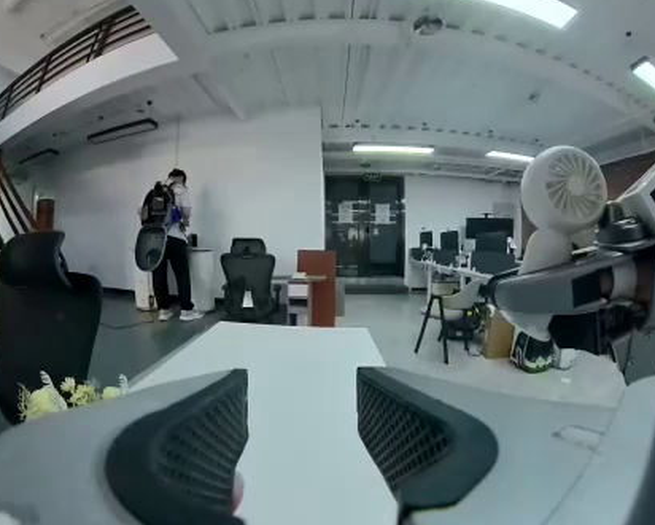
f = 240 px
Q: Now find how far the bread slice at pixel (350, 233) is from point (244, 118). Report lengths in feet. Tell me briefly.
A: I don't see the bread slice anywhere in the frame.
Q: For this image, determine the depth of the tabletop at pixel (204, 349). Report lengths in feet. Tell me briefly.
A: About 2.2 ft.
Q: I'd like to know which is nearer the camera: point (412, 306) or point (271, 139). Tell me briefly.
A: Closer: point (271, 139)
